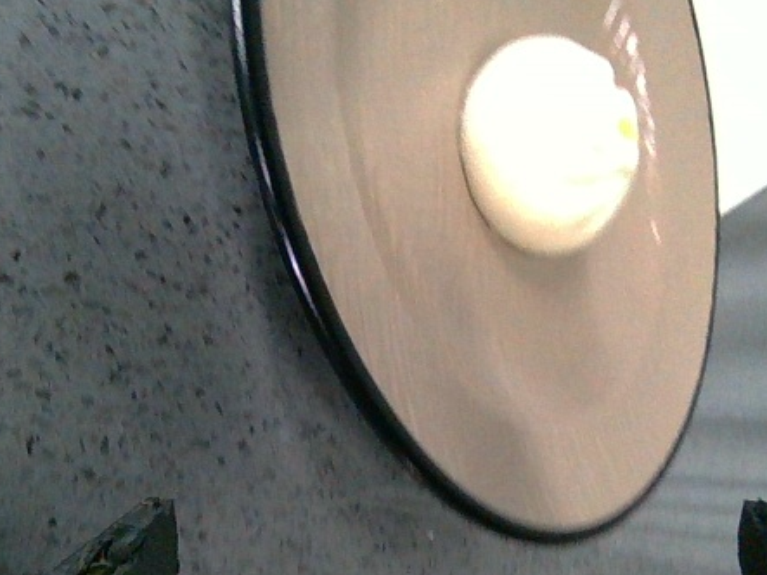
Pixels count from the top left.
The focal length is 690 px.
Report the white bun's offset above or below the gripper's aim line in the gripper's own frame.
31 mm up.

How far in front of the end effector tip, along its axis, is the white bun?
100 mm.

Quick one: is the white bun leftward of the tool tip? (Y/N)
N.

